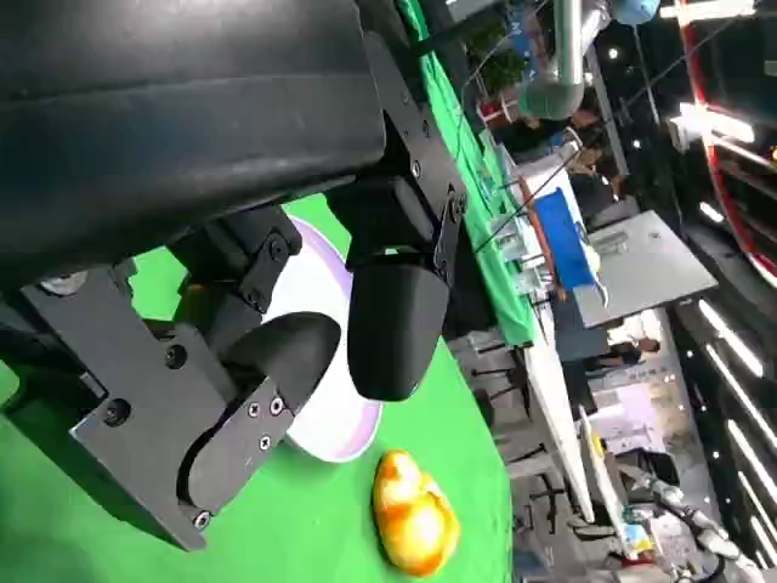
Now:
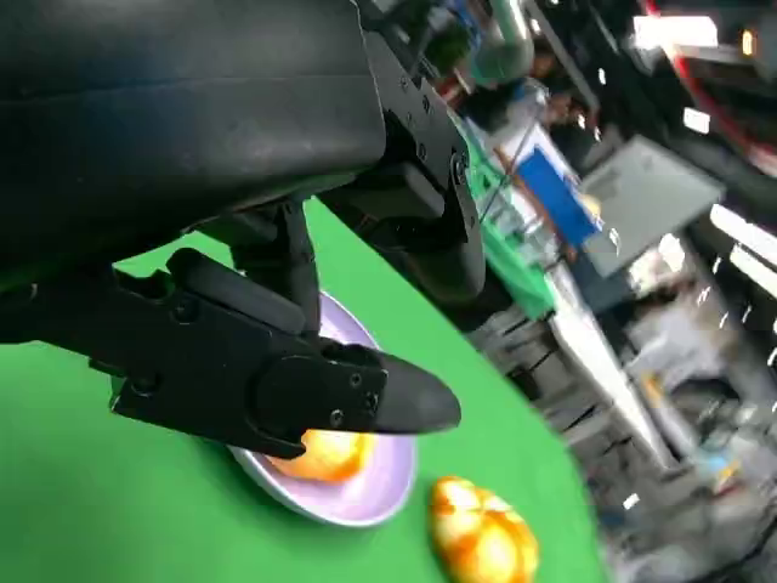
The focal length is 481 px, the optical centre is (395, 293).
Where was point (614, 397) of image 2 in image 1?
[563, 441]
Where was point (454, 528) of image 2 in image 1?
[396, 494]
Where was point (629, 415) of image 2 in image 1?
[571, 462]
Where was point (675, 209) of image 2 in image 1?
[669, 285]
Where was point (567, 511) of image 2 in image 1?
[493, 523]
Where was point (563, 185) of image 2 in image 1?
[573, 229]
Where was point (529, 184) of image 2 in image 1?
[542, 219]
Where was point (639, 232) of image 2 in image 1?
[629, 296]
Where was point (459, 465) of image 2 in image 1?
[411, 447]
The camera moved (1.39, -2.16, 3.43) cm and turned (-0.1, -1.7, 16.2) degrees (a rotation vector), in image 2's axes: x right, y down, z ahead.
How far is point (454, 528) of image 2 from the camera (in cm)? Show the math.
Match in image 1: (396, 494)
Lens distortion: small
Corrected for the turn = (396, 494) rotated by (0.1, 1.7, -16.2) degrees = (466, 483)
Parallax in y = 483 − 528 = -45 px
Pixels from centre = 483 − 293 = 190 px
Depth = (focal length × move down − pixels from centre × move ahead) / parallax = (481 × (-2.16) − 190 × 3.43) / (-45) = (-1038.96 − 651.7) / (-45) = -1690.66 / (-45) = 37.6 cm
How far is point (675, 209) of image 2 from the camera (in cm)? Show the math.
Match in image 1: (669, 285)
Lens distortion: small
Corrected for the turn = (669, 285) rotated by (0.1, 1.7, -16.2) degrees = (675, 205)
Parallax in y = 205 − 209 = -4 px, too small to triangulate
Depth ≈ 128.8 cm
